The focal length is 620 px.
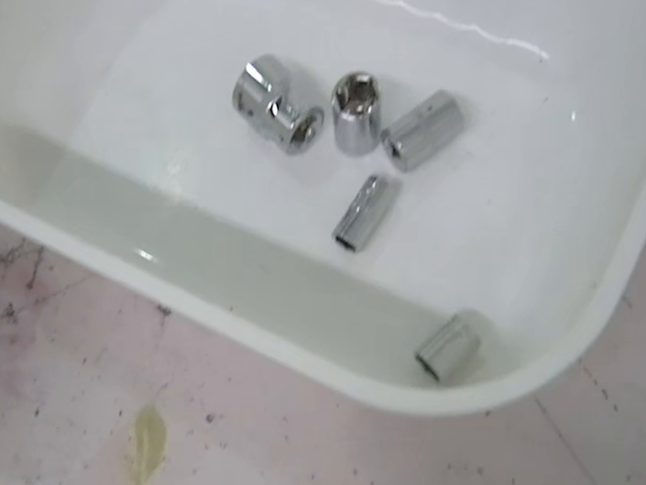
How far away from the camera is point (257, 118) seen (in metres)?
0.251

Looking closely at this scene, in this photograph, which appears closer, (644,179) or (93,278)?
(644,179)

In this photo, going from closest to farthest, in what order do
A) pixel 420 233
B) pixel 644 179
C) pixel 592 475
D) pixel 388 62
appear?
pixel 644 179, pixel 592 475, pixel 420 233, pixel 388 62

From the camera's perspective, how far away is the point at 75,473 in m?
0.214

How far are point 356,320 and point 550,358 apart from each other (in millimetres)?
87

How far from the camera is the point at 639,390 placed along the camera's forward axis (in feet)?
0.696

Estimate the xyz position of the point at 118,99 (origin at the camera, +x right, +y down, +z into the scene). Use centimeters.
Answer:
(-9.0, -5.7, 27.1)

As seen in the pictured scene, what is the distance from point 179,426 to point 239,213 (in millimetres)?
81

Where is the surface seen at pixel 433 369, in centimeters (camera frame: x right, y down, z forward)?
(3.8, 4.2, 21.9)

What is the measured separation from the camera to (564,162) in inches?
9.32

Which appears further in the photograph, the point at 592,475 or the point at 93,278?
the point at 93,278

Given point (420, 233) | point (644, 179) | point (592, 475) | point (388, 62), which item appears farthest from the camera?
point (388, 62)

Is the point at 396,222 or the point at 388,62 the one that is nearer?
the point at 396,222

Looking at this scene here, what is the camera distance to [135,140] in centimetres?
26.2

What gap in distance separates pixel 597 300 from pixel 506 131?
10.3cm

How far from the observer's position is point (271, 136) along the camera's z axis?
251mm

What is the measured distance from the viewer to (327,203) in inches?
9.60

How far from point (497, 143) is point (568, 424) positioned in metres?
0.099

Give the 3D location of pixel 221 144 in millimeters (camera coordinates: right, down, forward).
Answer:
(-43, -36, 258)

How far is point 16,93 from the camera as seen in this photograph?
0.260 meters

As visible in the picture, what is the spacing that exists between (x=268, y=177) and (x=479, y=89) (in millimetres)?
87

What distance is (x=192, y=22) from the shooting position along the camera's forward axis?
0.924 feet

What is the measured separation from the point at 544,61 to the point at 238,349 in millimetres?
154
